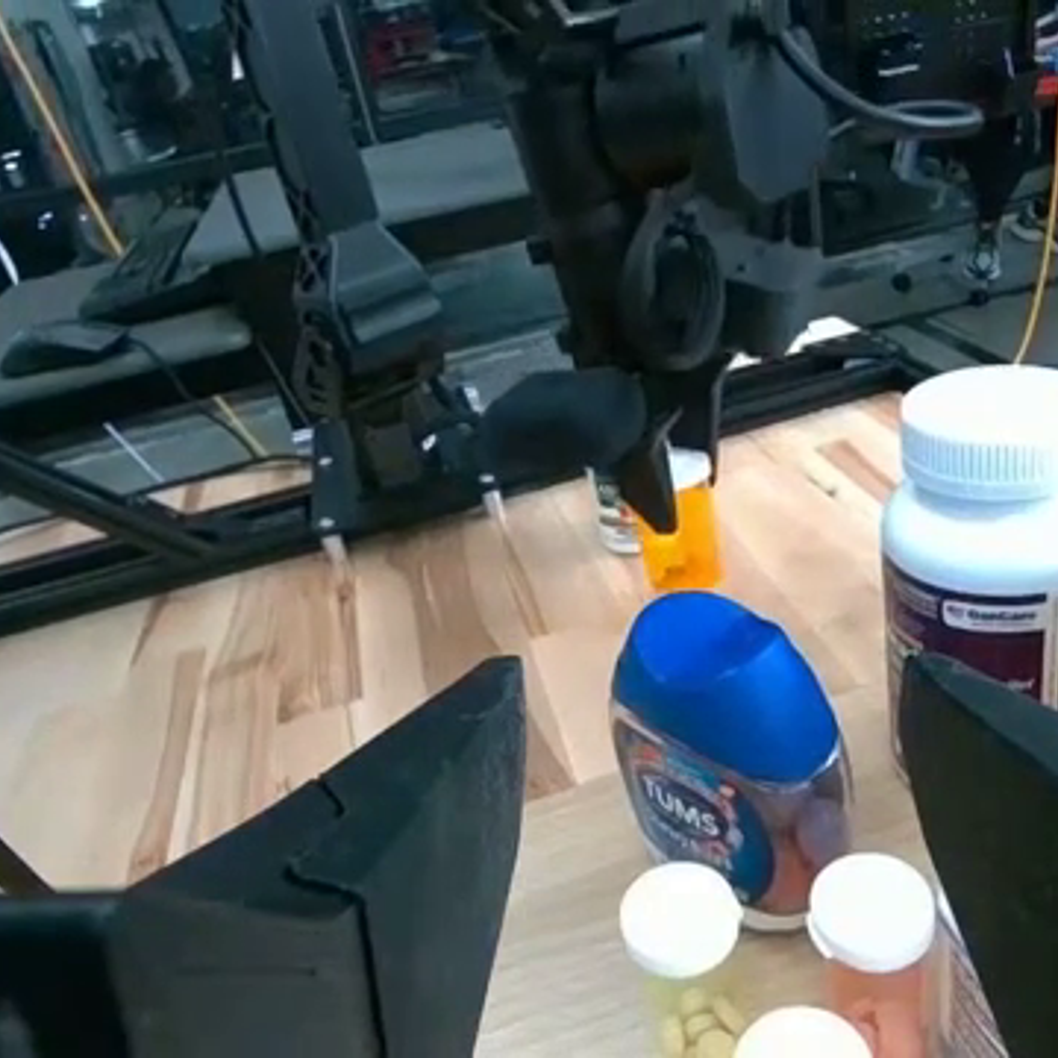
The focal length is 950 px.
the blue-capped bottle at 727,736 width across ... 0.059 meters
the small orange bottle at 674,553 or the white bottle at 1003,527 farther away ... the small orange bottle
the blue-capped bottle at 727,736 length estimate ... 0.092 meters
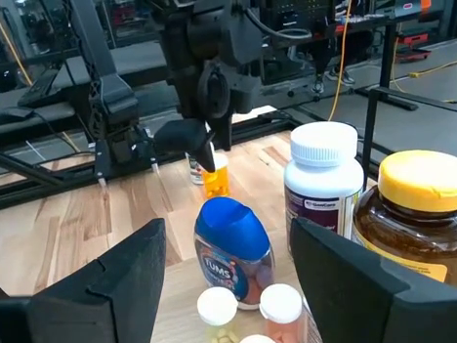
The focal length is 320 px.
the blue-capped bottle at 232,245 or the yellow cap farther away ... the blue-capped bottle
